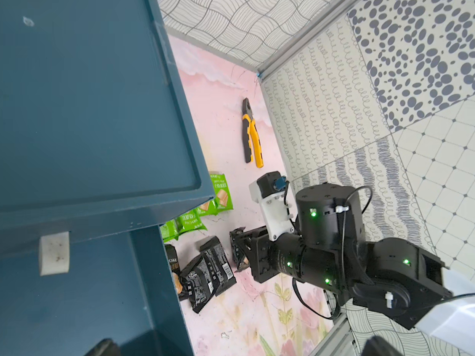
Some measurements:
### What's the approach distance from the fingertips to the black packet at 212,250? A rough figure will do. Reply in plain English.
302 millimeters forward.

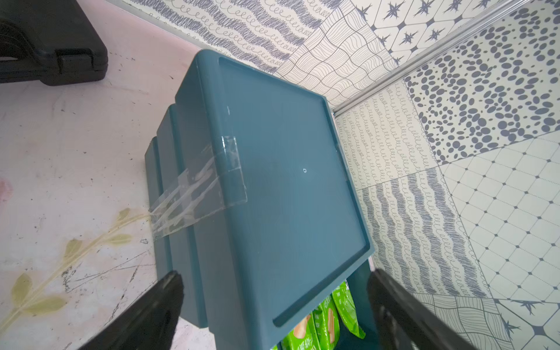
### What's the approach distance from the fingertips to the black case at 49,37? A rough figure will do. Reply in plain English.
200 millimeters forward.

